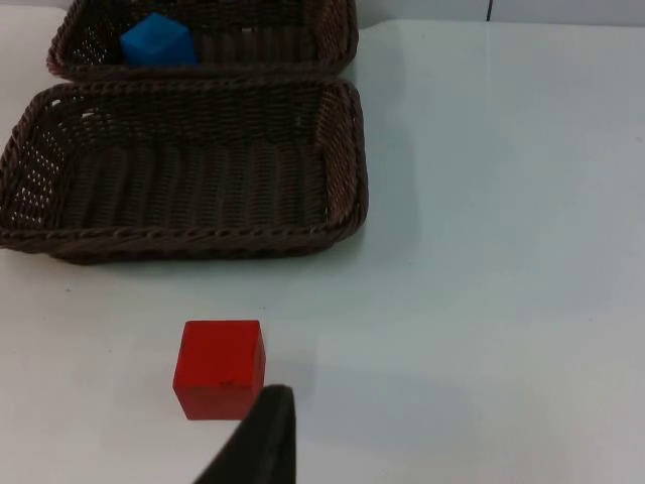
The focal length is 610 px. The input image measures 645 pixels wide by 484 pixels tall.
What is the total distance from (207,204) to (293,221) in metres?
0.08

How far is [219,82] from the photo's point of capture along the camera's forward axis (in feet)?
1.79

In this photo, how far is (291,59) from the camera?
65.1 centimetres

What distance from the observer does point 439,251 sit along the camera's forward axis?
0.49 meters

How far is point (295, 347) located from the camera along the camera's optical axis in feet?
1.46

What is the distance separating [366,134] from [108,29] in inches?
12.09

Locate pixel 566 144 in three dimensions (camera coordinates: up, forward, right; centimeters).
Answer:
(10.5, 56.8, 22.6)

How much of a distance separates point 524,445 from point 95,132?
444 mm

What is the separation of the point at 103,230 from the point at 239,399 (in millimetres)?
159

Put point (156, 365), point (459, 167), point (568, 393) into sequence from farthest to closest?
point (459, 167), point (156, 365), point (568, 393)

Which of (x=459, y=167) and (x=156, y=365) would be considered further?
(x=459, y=167)

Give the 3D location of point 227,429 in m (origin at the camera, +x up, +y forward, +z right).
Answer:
(-0.112, 0.407, -0.062)

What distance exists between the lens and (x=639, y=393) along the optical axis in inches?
16.12

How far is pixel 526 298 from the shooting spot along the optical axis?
461 millimetres

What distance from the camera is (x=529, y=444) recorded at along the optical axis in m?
0.39

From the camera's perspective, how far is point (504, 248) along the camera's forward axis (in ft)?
1.62

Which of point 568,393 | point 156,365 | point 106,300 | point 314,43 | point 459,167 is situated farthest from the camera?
point 314,43

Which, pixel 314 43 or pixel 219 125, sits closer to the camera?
pixel 219 125

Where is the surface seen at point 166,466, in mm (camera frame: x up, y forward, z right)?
(-132, 393, -98)

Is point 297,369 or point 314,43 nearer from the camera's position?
point 297,369

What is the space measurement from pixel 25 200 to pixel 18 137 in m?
0.06

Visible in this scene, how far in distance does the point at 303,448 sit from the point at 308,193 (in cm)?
21.9

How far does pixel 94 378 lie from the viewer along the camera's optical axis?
0.44 meters
